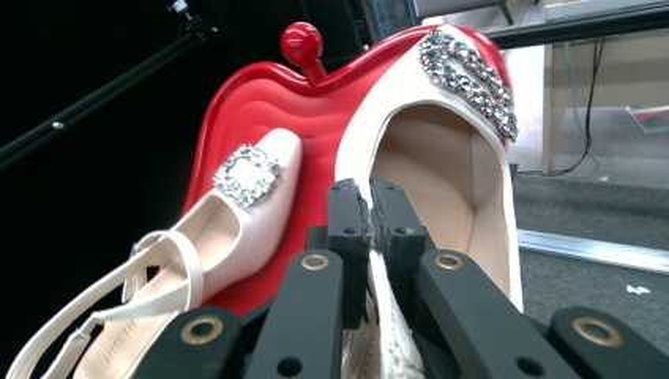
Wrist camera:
between the spot at <521, 43> and the tray at <261, 111> which is further from camera Answer: The spot at <521, 43> is further.
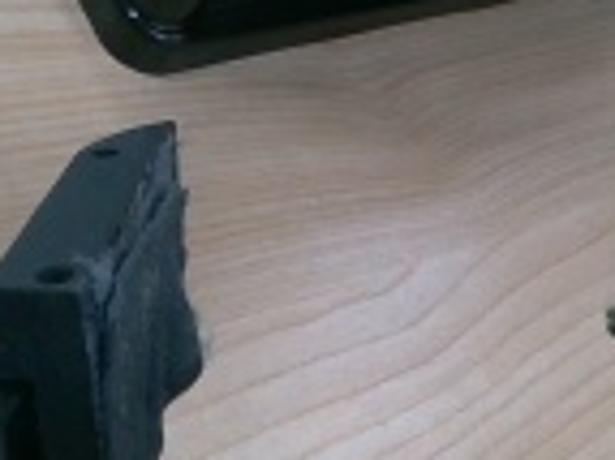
between the spot at <131, 423> and the spot at <582, 389> which is further from camera Answer: The spot at <582, 389> is further.
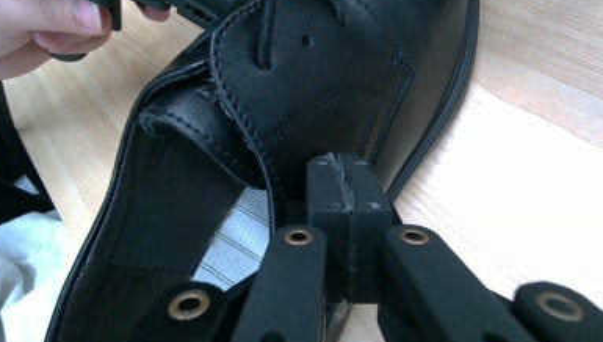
between the spot at <324, 190> and the spot at <28, 13> which is further from camera Answer: The spot at <28, 13> is further.
